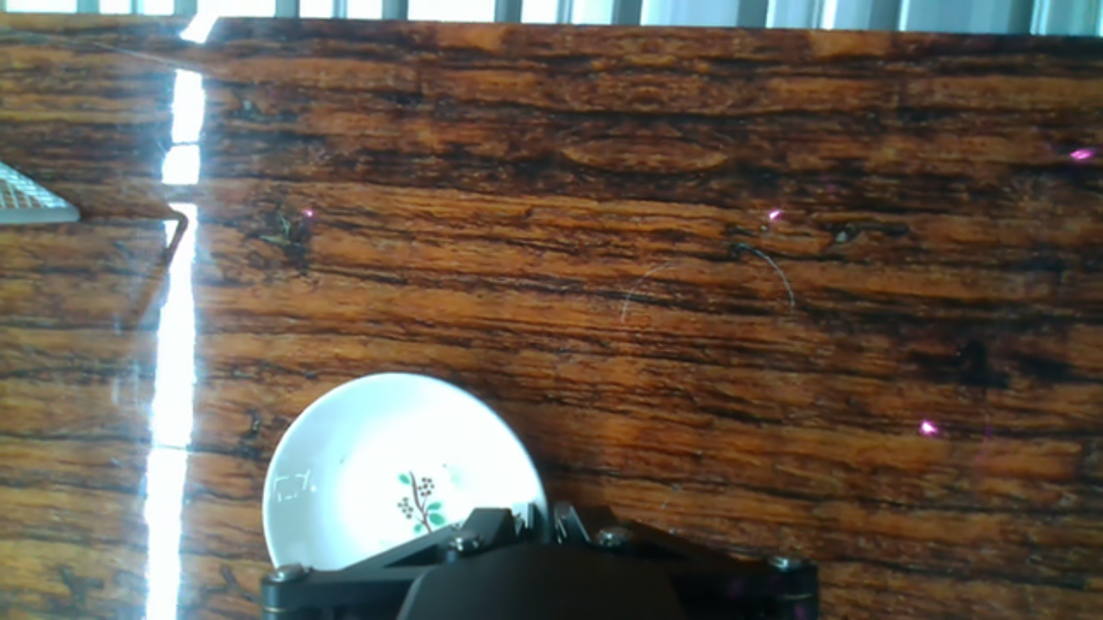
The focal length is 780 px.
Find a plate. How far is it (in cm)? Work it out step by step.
Pixel: (400, 455)
Edges: (264, 496), (511, 430)
Span in the image = sqrt((511 - 264)**2 + (496 - 430)**2) = 256 px
Actual span ~ 8.7 cm
Depth = focal length * actual span / span in the image = 780 * 8.7 / 256 = 26.5 cm
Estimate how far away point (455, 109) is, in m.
0.270
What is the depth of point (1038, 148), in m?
0.238
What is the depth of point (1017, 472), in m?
0.249
